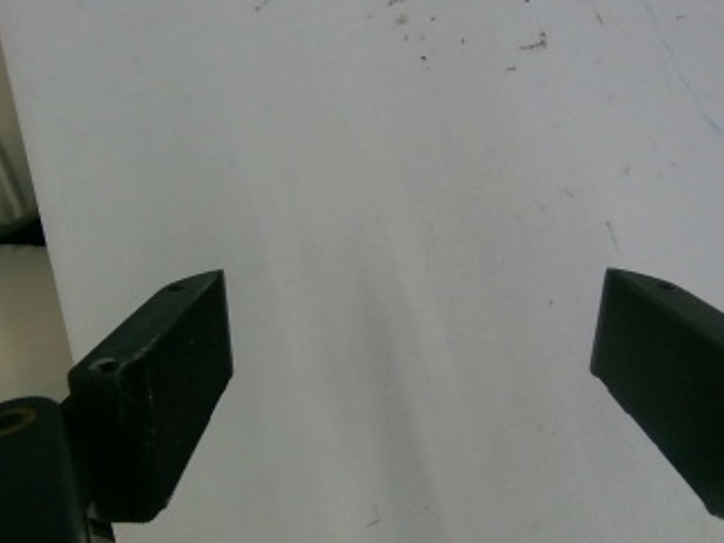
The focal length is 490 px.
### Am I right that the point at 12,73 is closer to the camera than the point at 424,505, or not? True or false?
False.

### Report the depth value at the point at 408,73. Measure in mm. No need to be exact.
228 mm.

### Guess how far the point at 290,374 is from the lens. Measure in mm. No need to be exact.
208 mm.

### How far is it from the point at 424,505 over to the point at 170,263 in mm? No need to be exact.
148 mm.

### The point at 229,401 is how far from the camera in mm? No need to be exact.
206 mm.

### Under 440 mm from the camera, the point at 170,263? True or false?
True.

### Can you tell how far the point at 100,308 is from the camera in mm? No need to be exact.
212 mm.

